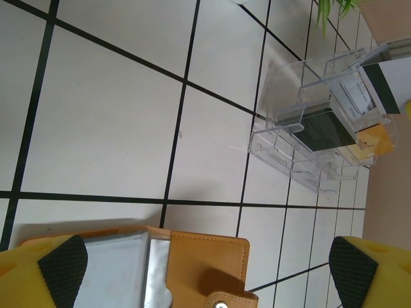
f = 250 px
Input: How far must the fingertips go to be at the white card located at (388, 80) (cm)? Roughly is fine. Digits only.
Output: 24
